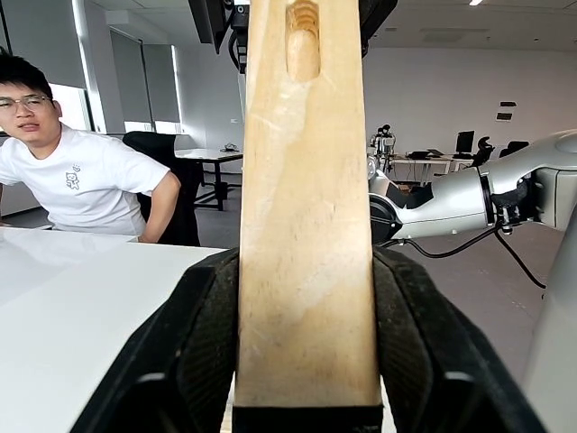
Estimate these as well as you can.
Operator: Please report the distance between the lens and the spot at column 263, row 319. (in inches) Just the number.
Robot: 3.0
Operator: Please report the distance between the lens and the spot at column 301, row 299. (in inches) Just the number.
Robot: 3.0
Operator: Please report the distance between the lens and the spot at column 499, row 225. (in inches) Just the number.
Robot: 12.4
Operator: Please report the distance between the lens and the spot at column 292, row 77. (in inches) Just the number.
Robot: 3.5
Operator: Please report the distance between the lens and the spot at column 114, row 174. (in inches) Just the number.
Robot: 40.0
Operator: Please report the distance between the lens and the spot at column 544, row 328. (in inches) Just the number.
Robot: 9.3
